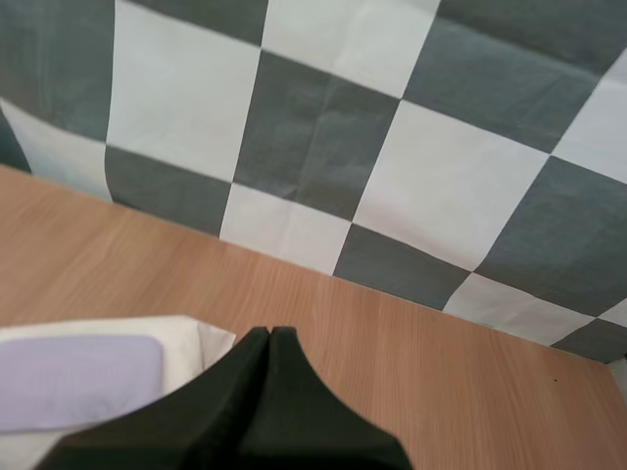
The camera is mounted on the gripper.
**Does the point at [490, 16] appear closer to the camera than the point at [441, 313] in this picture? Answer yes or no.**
Yes

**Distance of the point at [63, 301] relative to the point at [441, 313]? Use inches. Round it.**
Just about 17 in.

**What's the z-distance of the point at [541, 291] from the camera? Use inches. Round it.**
I'd say 17 in.

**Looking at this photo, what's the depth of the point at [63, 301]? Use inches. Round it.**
I'd estimate 15 in.

